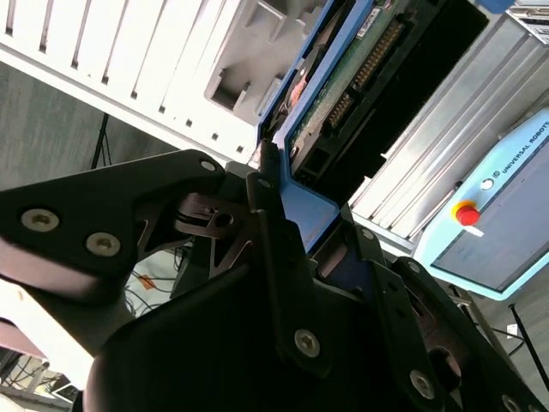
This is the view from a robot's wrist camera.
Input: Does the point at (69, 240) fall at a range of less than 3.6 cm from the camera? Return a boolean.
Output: False
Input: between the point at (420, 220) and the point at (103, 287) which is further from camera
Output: The point at (420, 220)
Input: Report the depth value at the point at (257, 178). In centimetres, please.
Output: 11.7 cm
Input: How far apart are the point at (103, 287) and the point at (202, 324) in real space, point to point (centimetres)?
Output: 2.0 cm
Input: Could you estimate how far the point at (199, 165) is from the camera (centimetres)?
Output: 10.7 cm
